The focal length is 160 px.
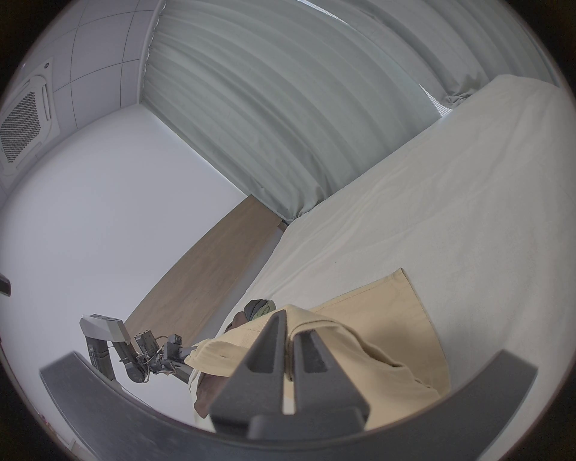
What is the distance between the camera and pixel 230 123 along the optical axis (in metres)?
1.044

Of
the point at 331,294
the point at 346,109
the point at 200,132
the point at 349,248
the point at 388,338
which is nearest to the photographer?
the point at 388,338

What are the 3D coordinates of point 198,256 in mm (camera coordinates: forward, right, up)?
(985, -618, -176)

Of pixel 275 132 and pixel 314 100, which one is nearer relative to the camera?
pixel 314 100

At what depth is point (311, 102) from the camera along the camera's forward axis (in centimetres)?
76.3

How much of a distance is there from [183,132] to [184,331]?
1.701m

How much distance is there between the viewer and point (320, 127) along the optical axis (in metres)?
0.858

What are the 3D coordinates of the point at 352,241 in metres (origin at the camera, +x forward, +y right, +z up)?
(0.490, 0.214, -0.033)

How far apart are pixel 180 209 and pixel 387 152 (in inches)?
59.72

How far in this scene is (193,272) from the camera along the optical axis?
3.016 ft

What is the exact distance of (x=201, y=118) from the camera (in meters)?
1.073

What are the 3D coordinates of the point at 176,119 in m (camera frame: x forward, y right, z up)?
(1.142, -1.114, 1.117)

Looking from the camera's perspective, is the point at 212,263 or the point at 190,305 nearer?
the point at 190,305

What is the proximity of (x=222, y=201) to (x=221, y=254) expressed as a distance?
495 millimetres

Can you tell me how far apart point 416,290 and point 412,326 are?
0.213 feet

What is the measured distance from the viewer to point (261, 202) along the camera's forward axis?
1466 millimetres

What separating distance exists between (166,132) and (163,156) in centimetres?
40.4

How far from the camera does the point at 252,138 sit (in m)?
1.081

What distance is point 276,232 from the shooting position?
1424 millimetres

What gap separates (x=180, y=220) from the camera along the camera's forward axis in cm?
104.6

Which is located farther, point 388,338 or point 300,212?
point 300,212

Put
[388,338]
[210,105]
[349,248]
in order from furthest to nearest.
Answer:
1. [210,105]
2. [349,248]
3. [388,338]

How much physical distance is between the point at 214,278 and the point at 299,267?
0.658m
